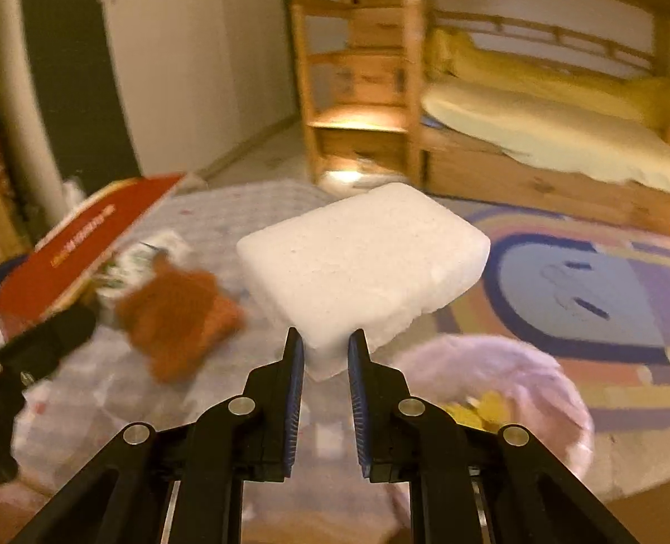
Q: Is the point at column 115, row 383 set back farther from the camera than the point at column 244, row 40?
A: No
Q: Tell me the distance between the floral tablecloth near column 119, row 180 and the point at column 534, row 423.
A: I can't find the floral tablecloth in this picture.
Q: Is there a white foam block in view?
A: Yes
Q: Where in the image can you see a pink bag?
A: column 505, row 379
